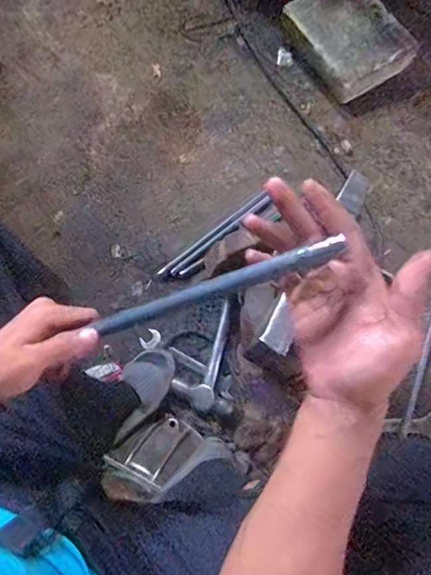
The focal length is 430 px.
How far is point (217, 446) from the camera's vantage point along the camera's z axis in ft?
2.730

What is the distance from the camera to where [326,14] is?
1.058 metres

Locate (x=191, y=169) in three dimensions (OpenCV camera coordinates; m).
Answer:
(-0.057, -0.287, 1.045)

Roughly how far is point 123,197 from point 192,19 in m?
0.549

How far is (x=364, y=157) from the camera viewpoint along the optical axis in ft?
3.434

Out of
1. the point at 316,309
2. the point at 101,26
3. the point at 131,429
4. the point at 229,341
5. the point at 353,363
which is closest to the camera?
the point at 353,363

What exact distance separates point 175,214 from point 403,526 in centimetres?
84.6

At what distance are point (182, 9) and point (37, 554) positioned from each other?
127.7 centimetres

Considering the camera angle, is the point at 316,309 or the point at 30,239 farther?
the point at 30,239

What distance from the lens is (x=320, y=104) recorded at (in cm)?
107.2

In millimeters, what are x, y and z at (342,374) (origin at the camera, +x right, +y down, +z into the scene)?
(89, 60, 299)

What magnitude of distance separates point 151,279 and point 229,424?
35.5cm

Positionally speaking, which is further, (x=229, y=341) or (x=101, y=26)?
(x=101, y=26)

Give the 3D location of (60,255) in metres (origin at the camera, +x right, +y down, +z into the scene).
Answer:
(-0.355, -0.074, 0.982)

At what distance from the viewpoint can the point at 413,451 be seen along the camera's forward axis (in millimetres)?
946

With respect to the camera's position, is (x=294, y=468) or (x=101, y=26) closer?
(x=294, y=468)

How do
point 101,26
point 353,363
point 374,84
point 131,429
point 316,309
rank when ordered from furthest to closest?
point 101,26 → point 374,84 → point 131,429 → point 316,309 → point 353,363

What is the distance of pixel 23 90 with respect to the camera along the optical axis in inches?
43.87

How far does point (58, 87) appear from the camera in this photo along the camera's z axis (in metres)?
1.116

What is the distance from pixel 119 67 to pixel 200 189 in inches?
16.74

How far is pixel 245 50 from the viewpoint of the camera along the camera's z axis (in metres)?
1.136

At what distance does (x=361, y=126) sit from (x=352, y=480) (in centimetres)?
96.4

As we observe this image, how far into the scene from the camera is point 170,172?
1.045 metres
